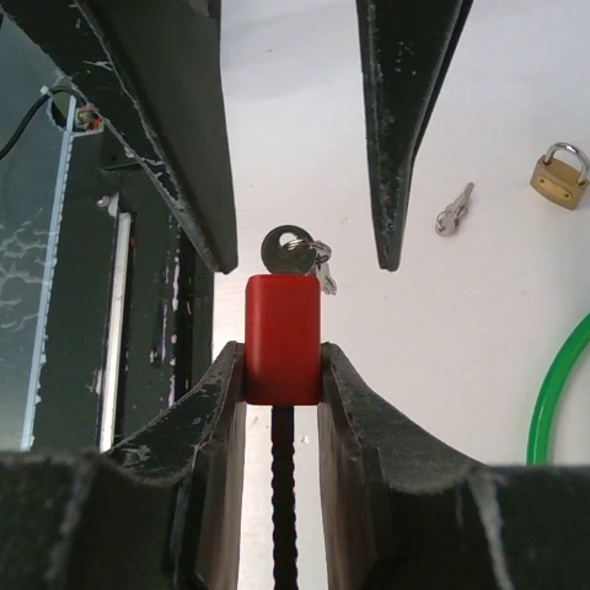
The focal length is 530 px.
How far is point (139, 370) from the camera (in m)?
0.416
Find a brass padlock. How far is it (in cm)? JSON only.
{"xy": [559, 181], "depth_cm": 36.4}
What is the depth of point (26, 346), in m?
0.446
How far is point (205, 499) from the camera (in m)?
0.068
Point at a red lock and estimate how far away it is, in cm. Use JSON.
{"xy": [280, 347], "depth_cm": 12.2}
